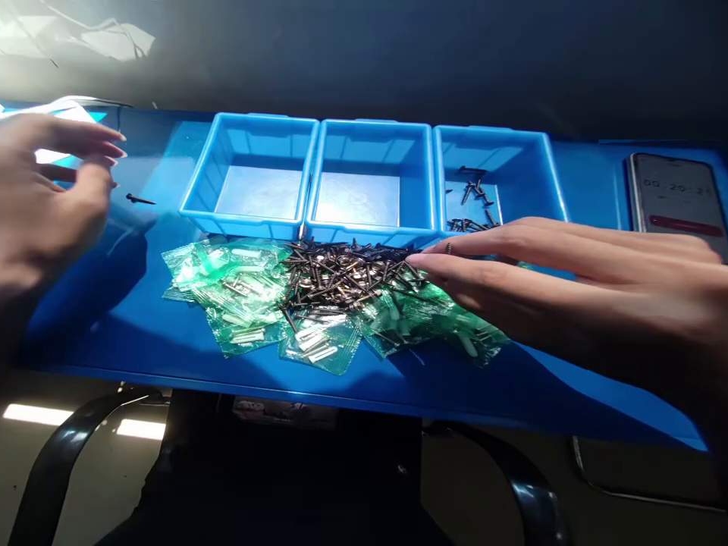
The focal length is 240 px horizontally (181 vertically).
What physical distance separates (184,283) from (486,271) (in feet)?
0.663

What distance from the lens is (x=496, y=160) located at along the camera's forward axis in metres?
0.290

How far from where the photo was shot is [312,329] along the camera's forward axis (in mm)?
193

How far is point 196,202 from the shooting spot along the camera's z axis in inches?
6.50

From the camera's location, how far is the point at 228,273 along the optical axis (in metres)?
0.177

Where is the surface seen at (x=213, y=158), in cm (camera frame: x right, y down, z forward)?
(-12.9, -13.5, 18.0)

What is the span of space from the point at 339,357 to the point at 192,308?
134 mm

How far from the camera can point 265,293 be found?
186mm

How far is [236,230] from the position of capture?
197mm

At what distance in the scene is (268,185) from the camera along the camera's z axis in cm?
22.5

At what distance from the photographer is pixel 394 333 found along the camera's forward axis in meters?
0.211

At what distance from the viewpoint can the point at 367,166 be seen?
0.906 ft

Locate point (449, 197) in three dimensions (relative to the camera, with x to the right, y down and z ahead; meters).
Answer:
(0.081, -0.101, 0.278)

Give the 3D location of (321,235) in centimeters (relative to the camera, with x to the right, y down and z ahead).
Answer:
(-3.9, -4.6, 22.2)
